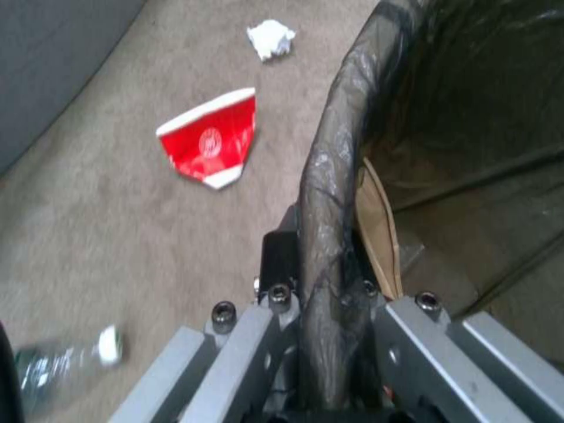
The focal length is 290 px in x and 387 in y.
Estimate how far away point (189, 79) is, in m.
0.635
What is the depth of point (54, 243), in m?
0.434
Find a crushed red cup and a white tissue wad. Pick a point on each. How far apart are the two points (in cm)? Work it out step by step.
Crushed red cup: at (210, 140), depth ≈ 51.0 cm
White tissue wad: at (271, 38), depth ≈ 66.7 cm
Gap across the image ≈ 23.3 cm
Depth gap = 66.7 - 51.0 = 15.7 cm
Distance = sqrt(gap across the image^2 + depth gap^2) = sqrt(23.3^2 + 15.7^2) = 28.1 cm
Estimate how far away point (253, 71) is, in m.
0.653
